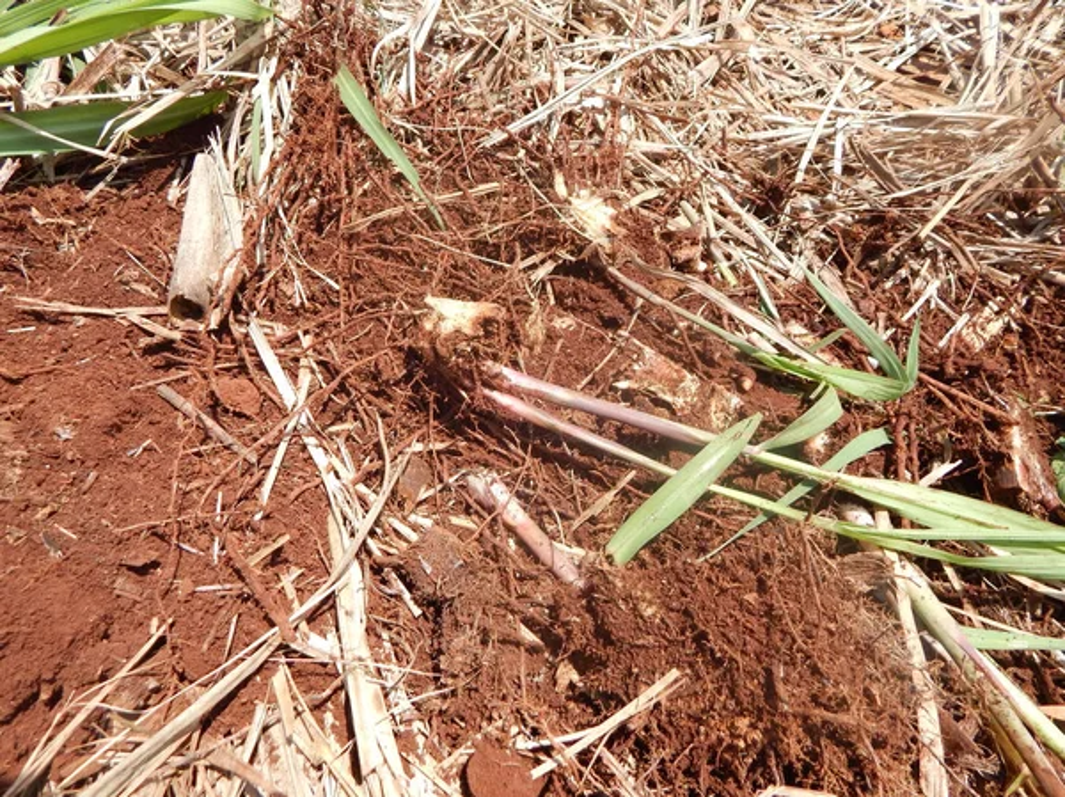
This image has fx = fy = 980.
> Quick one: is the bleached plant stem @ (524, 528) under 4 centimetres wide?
yes
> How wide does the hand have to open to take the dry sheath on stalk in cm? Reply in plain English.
The span of the dry sheath on stalk from edge to edge is 4.4 centimetres.
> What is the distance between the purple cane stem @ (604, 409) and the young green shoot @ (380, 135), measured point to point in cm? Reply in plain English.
The purple cane stem @ (604, 409) and the young green shoot @ (380, 135) sit about 27.3 centimetres from each other.
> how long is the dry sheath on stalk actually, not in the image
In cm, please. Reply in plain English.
In the real world, the longest dimension of the dry sheath on stalk is about 12.5 centimetres.
